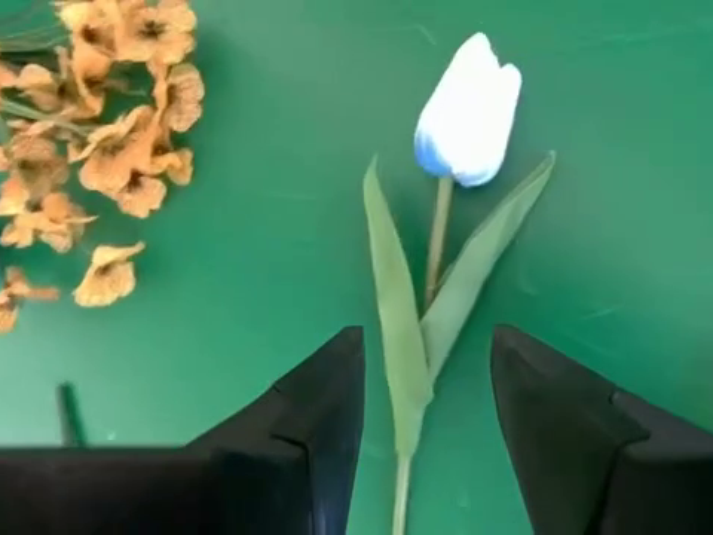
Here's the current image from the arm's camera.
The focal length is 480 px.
How far does the spot at pixel column 427, row 237 lie from the point of view of this shot, in m? Roughly is fine.
0.19 m
From the spot at pixel column 178, row 323, how far is the white-bud flower near column 467, row 109, in m? Roughly is fine.
0.16 m
What's the camera depth reading for the white-bud flower near column 467, row 109, in m? Roughly is fine.
0.16 m
Range to the spot at pixel column 605, row 283, in m? Roughly is fine.
0.17 m
What's the z-distance of the spot at pixel column 168, row 289 from the camera, in m? Roughly is fine.
0.23 m
What distance separates the spot at pixel column 427, row 237 from the spot at pixel column 615, row 306, in m? Roughly is fine.
0.07 m
Find the distance between the spot at pixel column 54, row 42 and the spot at pixel column 168, row 289. (in m) Roughly is fine.
0.14 m
What depth would a depth sensor at the camera report for the spot at pixel column 615, row 306, in m? Roughly is fine.
0.17 m
